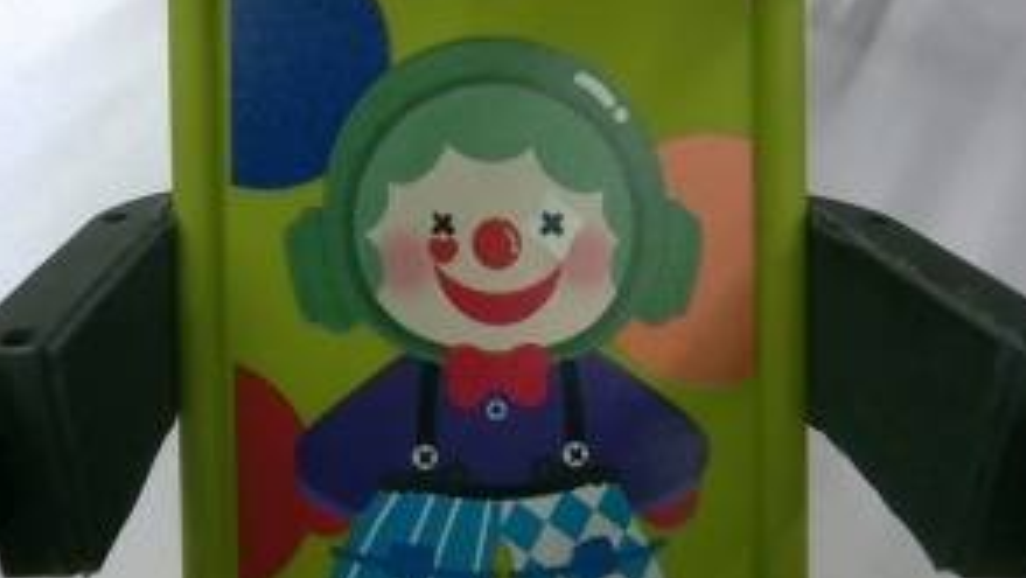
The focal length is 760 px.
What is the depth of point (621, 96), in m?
0.082
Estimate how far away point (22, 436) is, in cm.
6.3
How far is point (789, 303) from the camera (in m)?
0.084
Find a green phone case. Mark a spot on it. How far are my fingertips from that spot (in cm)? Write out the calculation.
Where the fingertips would meet: pixel (485, 233), depth ≈ 11.4 cm
Green phone case: pixel (488, 103), depth ≈ 8.2 cm
Forward = object depth − fingertip depth = 8.2 − 11.4 = -3.2 cm
Right of the fingertips ≈ -0.2 cm
Down from the fingertips ≈ -1.6 cm
Distance = √(forward² + right² + down²) = √((-3.2)² + (-0.2)² + (-1.6)²) = 3.6 cm
